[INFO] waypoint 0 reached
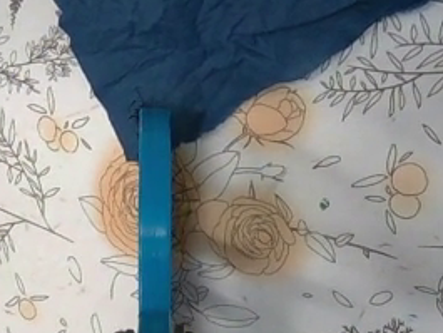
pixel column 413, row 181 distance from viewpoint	19.5 centimetres
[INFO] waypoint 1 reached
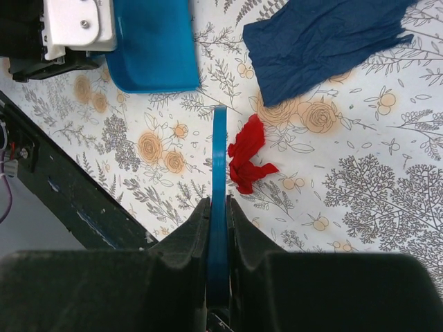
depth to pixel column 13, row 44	23.3 centimetres
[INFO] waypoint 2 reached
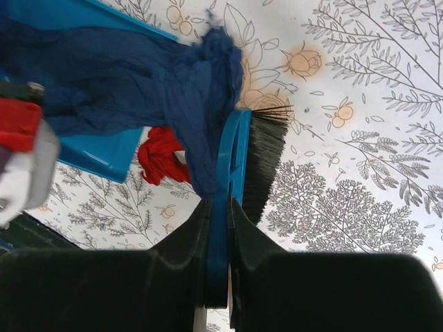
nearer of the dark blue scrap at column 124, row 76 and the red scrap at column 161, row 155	The dark blue scrap
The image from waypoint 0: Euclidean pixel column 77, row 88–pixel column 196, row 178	5.5 centimetres
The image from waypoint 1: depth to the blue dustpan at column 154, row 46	30.4 centimetres
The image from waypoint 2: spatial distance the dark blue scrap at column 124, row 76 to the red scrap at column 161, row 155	6.4 centimetres
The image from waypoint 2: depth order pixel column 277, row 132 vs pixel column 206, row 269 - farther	Pixel column 277, row 132
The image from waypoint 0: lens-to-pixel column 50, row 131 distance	24.3 centimetres
